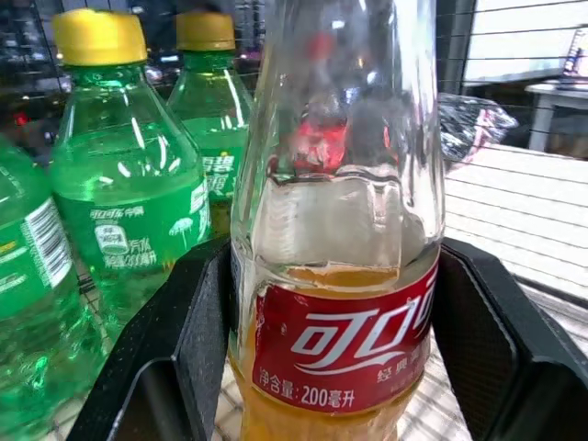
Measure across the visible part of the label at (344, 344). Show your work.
True size ≈ 4.0 cm
Opposite edges: (256, 357), (428, 332)
Apparent size = sqrt((428 - 256)^2 + (357 - 332)^2) = 174 px
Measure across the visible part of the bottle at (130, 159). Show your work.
True size ≈ 5.6 cm
Opposite edges: (55, 189), (189, 137)
Apparent size = sqrt((189 - 55)^2 + (189 - 137)^2) = 144 px
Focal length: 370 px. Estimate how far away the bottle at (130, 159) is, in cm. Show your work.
Distance = focal length * true size / apparent size = 370 * 5.6 / 144 = 14.4 cm
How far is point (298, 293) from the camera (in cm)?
7.3
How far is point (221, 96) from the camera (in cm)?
19.9
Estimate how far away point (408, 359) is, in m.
0.080
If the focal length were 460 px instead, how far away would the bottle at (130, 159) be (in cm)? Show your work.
Distance = focal length * true size / apparent size = 460 * 5.6 / 144 = 17.9 cm
